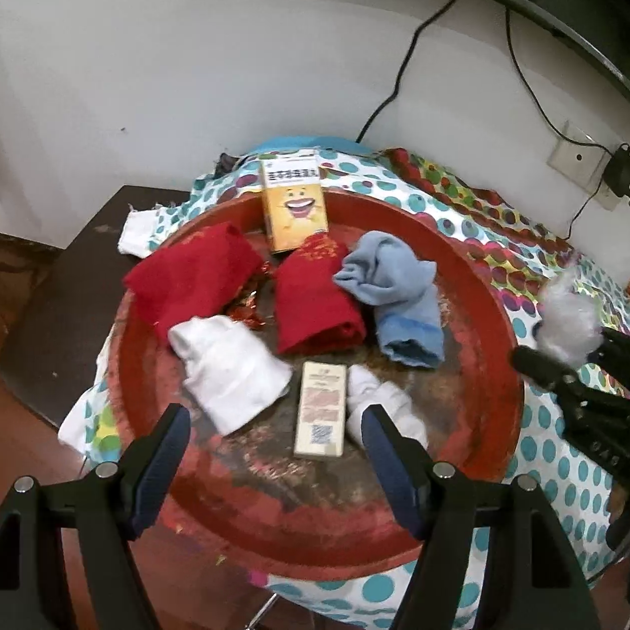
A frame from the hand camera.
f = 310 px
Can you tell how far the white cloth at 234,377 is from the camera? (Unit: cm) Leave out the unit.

17.8

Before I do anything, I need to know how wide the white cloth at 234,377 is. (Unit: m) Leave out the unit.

0.057

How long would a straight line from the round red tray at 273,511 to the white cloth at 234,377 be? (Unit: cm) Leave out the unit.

9.4

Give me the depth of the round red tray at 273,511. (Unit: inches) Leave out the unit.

6.8

